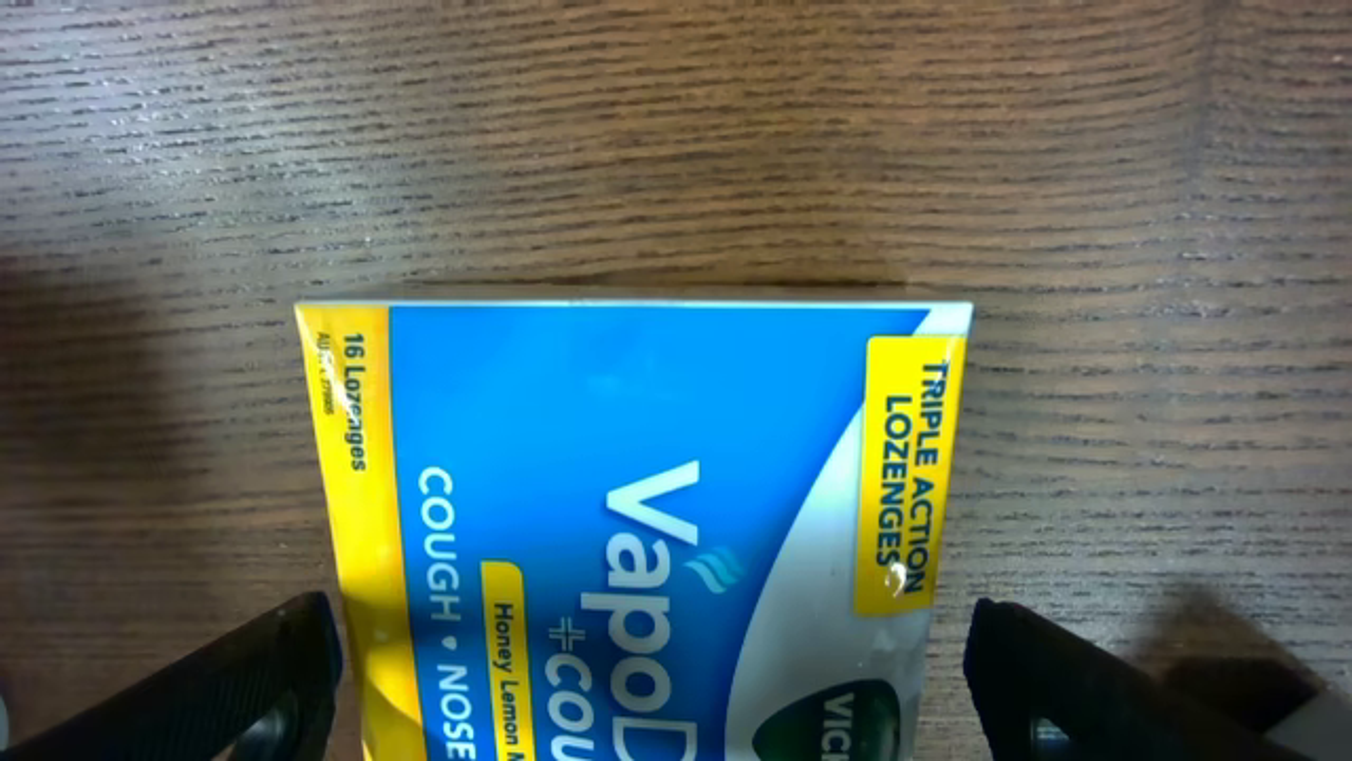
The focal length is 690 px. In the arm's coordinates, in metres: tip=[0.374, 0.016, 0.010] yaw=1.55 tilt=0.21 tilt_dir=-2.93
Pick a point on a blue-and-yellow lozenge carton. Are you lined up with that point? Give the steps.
Blue-and-yellow lozenge carton: at (632, 527)
Spot straight below the gripper: (668, 630)
Error right in the picture: about -0.004 m
Error up in the picture: about 0.019 m
Picture right, in the arm's axes = (cos(yaw), sin(yaw)) = (cos(1.55), sin(1.55)) = (0.021, 1.000)
Picture up, in the arm's axes = (-sin(yaw), cos(yaw)) = (-1.000, 0.021)
Move = error right * picture right + error up * picture up = -0.004 * (0.021, 1.000) + 0.019 * (-1.000, 0.021) = (-0.019, -0.004) m
New position = tip + move = (0.374, 0.016) + (-0.019, -0.004) = (0.355, 0.012) m
Length of the move = sqrt((-0.019)^2 + (-0.004)^2) = 0.019 m
Lined up (within 0.02 m)? 0.019 < 0.02, so yes
